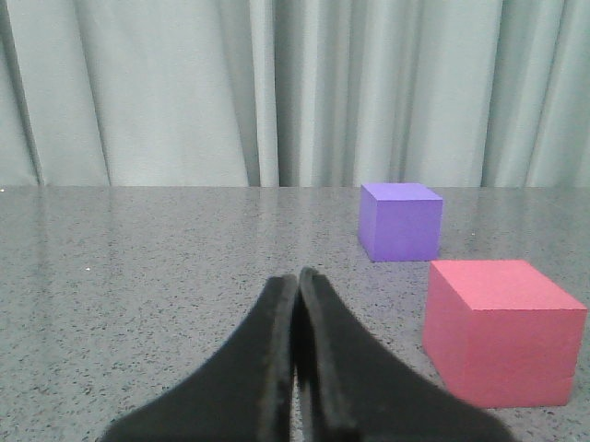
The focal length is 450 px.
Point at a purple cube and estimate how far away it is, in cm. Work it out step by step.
Location: (400, 215)
Edges: (359, 222), (440, 222)
Apparent span = 440 - 359 = 81 px
Real span: about 7.9 cm
Depth = focal length * real span / apparent span = 450 * 7.9 / 81 = 43.9 cm
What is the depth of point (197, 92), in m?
0.624
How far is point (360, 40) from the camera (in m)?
0.643
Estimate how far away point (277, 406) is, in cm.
6.5
